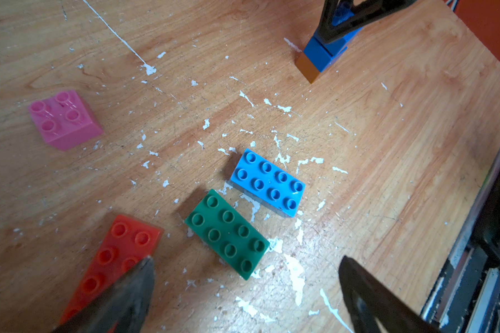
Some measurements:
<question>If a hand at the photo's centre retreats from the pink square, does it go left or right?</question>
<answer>right</answer>
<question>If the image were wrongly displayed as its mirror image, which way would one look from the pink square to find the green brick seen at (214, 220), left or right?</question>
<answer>left</answer>
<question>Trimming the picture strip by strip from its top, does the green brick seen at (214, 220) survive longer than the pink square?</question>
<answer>yes</answer>
